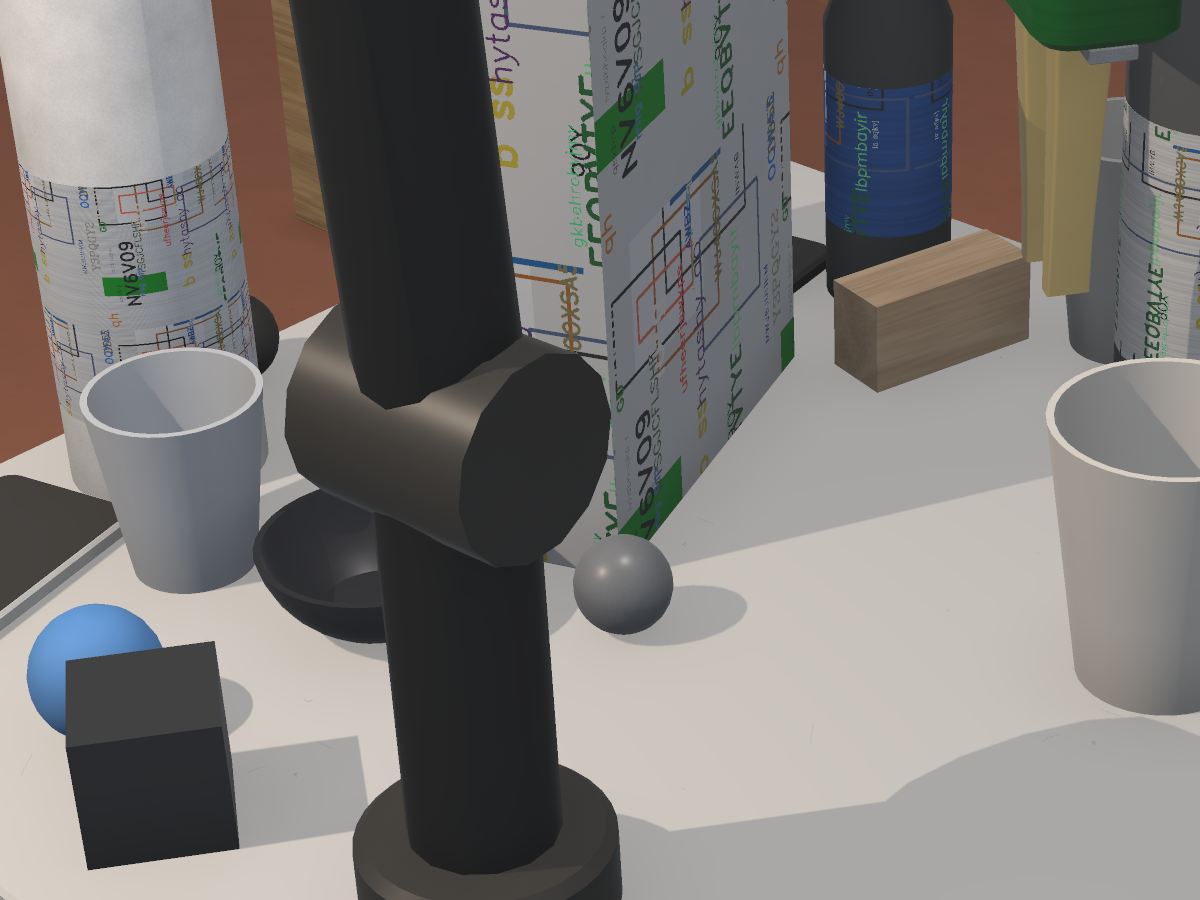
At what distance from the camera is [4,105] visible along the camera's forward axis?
3.456 metres

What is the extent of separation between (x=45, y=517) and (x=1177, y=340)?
486mm

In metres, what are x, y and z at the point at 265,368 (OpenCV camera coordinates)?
(-0.155, -0.038, 1.338)

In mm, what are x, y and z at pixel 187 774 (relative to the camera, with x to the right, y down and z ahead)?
(-147, 115, 1026)

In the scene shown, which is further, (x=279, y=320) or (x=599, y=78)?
(x=279, y=320)

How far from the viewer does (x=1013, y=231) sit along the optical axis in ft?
9.930

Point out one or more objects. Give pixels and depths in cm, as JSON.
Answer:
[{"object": "block", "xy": [931, 310], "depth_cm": 130.5}, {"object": "cube", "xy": [150, 755], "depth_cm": 102.0}]

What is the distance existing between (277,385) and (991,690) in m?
0.402

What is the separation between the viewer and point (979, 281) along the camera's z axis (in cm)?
131.3

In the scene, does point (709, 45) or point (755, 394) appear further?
point (755, 394)

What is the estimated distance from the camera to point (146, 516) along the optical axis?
1.172m

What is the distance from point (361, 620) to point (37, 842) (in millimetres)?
152

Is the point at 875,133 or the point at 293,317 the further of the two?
the point at 293,317

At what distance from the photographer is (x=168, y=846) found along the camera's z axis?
104.1cm

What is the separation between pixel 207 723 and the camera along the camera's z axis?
1.021m

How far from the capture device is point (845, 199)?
4.444 feet

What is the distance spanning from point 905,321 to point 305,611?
0.328 meters

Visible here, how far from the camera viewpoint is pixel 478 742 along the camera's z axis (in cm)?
94.3
